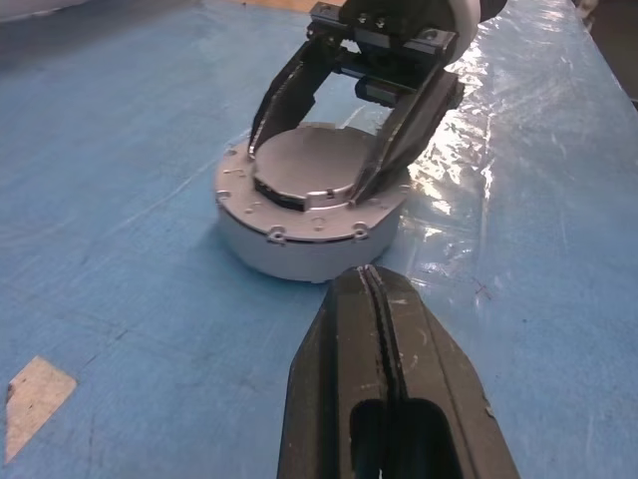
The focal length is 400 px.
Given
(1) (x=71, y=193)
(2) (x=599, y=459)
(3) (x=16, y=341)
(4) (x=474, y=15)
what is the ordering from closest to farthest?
(2) (x=599, y=459) < (3) (x=16, y=341) < (4) (x=474, y=15) < (1) (x=71, y=193)

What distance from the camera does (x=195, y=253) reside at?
200 millimetres

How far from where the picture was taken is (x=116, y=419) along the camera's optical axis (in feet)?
0.454

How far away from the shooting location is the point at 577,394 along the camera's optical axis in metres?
0.147

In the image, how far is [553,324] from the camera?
17.0 cm

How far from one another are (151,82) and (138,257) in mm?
237

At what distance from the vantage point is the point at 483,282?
0.188 metres

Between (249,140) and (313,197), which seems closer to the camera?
(313,197)

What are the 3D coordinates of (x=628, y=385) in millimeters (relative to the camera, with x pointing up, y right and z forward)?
(-56, 121, 149)

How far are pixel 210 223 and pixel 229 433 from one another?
117mm

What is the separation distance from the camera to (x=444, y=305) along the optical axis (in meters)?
0.177

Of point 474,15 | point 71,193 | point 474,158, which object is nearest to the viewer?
point 474,15

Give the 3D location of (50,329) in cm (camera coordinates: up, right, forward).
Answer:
(-3.8, -11.4, 16.5)

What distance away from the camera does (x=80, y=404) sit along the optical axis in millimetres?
142

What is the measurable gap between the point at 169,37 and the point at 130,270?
389 millimetres

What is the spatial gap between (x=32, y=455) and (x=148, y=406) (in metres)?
0.038

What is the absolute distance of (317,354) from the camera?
0.070 meters

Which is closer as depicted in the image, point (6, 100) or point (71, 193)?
point (71, 193)

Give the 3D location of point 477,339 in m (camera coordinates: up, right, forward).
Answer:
(-0.042, 0.067, 0.164)

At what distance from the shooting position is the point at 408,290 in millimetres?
81

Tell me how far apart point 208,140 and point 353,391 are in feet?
0.849

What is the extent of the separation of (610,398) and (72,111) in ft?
1.286

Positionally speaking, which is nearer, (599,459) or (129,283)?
(599,459)
